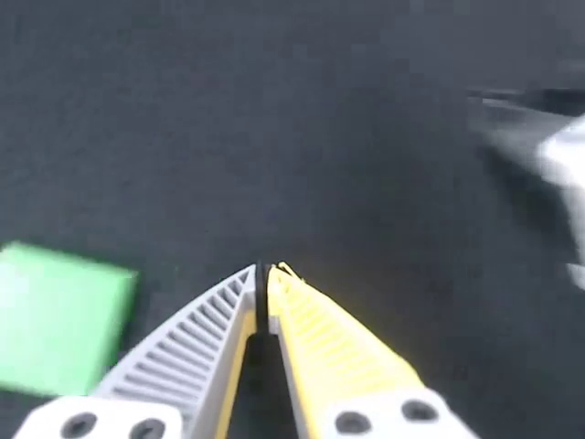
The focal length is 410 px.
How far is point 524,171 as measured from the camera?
0.478 feet

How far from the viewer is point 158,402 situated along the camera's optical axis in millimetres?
78

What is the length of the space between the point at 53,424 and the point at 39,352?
0.05 metres

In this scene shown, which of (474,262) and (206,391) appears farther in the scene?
(474,262)

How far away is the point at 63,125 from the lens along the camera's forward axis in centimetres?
13.1

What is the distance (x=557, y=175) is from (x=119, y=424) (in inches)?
6.07

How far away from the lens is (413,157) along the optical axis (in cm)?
14.2

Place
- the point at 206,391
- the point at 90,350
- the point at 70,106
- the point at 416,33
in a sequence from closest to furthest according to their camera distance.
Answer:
the point at 206,391, the point at 90,350, the point at 70,106, the point at 416,33

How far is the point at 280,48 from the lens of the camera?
0.14 m

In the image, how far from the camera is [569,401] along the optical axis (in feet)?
0.41

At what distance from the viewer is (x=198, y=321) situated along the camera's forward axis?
0.10 m

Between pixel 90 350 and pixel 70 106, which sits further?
pixel 70 106

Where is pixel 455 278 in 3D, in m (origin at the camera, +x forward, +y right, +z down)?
(0.133, 0.055, 0.021)

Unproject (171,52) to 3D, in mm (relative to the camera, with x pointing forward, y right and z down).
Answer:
(141, -38, -55)

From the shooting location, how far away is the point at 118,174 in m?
0.13

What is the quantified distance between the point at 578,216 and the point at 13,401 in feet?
0.60

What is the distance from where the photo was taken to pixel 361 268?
130 millimetres

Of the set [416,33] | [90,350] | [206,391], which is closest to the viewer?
[206,391]

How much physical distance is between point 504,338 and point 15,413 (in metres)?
0.14

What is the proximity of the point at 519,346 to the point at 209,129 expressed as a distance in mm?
120

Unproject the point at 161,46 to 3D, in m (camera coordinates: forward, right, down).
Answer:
(0.141, -0.041, -0.057)

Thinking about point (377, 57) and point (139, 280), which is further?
point (377, 57)

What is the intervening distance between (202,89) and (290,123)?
0.03 m
